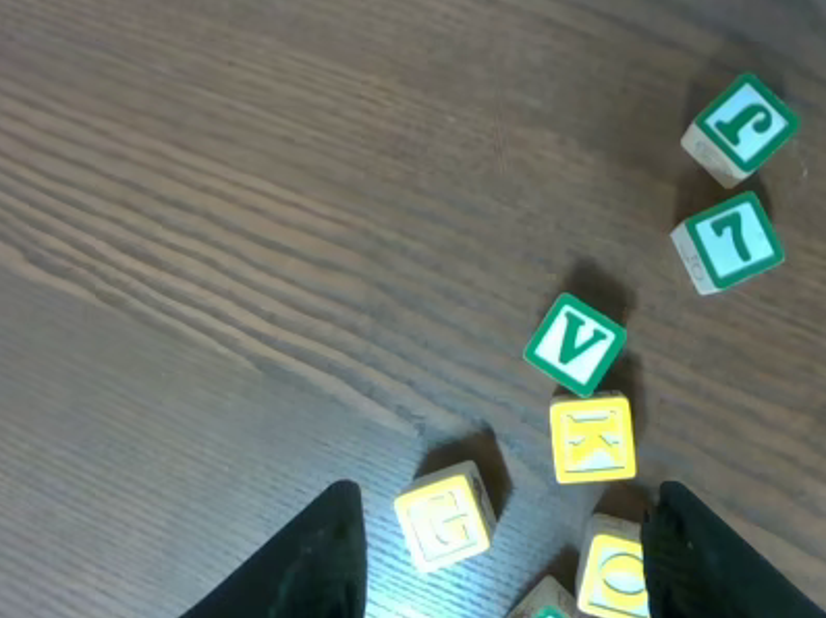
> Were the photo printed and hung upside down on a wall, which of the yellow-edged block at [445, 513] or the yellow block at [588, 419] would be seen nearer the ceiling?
the yellow-edged block
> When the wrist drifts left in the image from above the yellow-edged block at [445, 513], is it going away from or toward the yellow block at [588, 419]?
away from
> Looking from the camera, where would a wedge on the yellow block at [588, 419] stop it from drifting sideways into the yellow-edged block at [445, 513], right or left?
left
